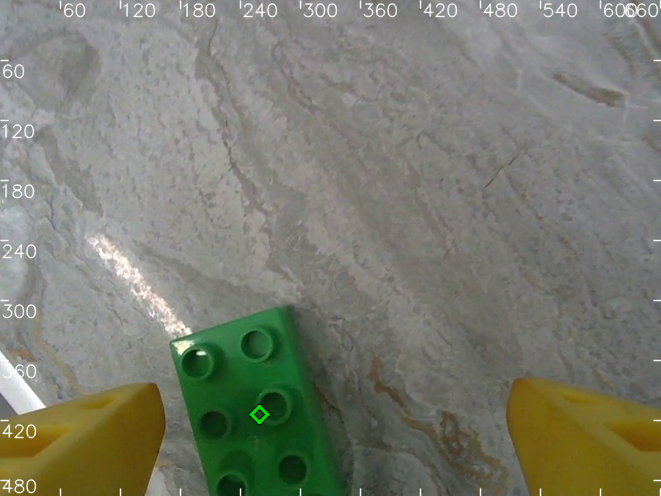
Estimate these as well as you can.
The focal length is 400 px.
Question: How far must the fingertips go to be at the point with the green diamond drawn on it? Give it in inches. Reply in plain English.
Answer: Distance from the fingertips to the point with the green diamond drawn on it: 0.9 inches.

